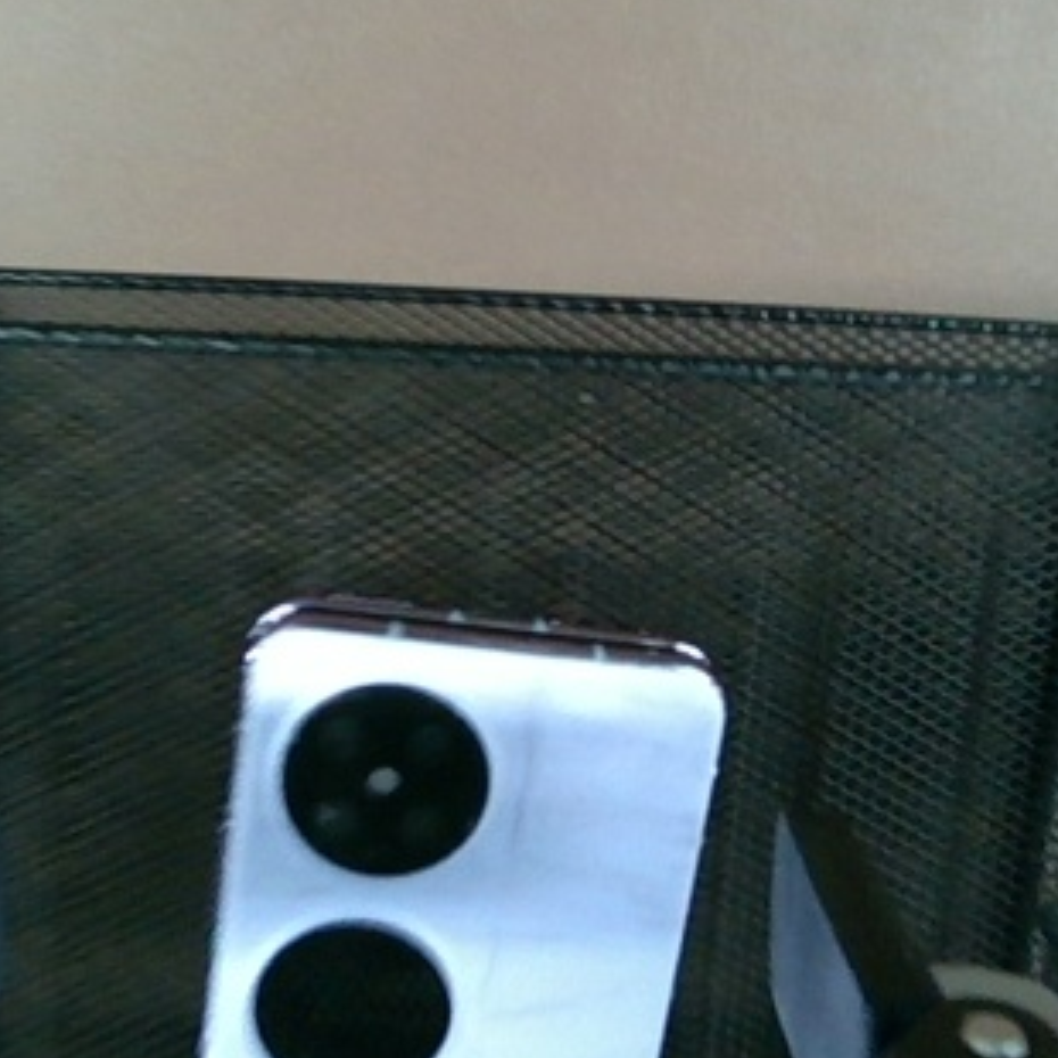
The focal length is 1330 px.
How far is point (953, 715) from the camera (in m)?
0.290
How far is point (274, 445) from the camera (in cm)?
27.2
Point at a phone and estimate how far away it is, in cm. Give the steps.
Location: (462, 875)
Endpoints: (219, 855), (689, 914)
Size in pixels = √((689 - 219)² + (914 - 855)²) = 474 px
True size ≈ 7.4 cm
Depth = focal length · true size / size in pixels = 1330 · 7.4 / 474 = 20.8 cm
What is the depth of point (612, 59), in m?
0.266
